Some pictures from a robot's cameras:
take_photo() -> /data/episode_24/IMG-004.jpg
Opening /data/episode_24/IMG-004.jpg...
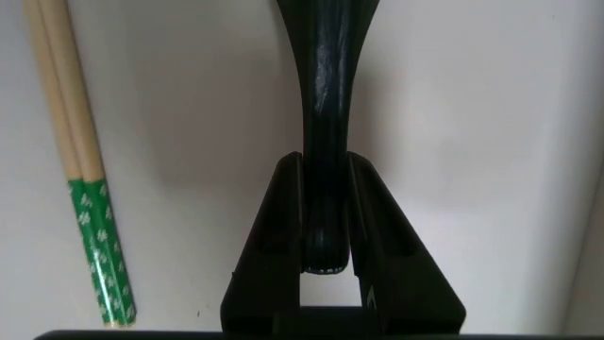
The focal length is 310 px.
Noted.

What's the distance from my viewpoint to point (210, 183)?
14.3 centimeters

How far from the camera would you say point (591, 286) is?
16.0 centimeters

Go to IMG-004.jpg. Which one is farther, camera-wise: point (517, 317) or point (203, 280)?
Point (517, 317)

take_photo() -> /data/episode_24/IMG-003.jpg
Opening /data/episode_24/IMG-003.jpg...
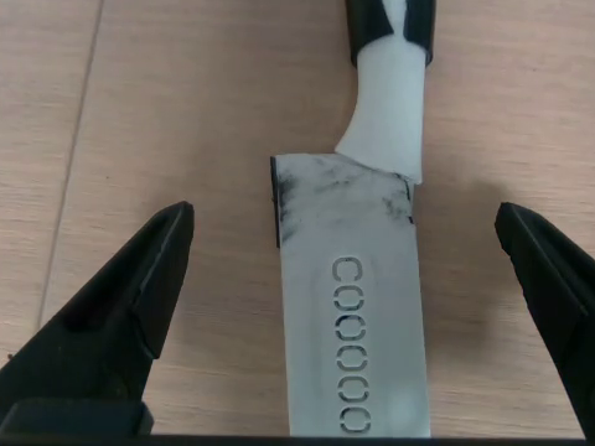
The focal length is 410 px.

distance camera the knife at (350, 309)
12.5 centimeters

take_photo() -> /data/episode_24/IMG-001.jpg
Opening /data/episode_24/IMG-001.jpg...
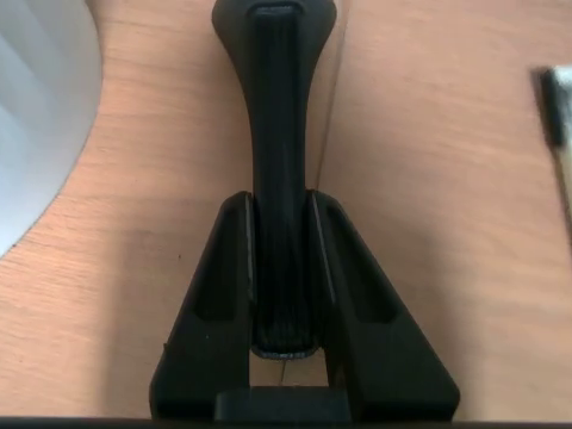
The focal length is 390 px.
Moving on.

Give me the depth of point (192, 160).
15.9 centimeters

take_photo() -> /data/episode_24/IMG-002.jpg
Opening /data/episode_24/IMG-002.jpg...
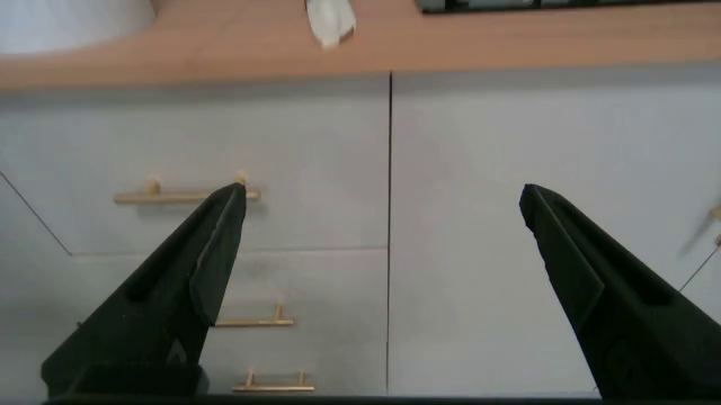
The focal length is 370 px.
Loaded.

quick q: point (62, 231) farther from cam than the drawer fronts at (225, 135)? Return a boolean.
True

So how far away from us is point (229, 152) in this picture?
32.3 centimeters

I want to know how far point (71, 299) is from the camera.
48.8 centimeters

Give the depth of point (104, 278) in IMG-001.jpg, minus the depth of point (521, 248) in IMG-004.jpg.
-3.4 centimeters

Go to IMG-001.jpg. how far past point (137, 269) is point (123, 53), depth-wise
3.5 centimeters

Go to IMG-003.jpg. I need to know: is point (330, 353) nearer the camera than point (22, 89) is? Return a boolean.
True

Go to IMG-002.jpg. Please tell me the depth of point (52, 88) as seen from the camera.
26.5 centimeters

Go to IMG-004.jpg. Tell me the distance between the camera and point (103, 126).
12.8 centimeters

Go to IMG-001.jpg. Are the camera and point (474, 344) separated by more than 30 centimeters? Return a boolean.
False

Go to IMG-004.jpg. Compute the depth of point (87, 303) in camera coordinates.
15.0 centimeters

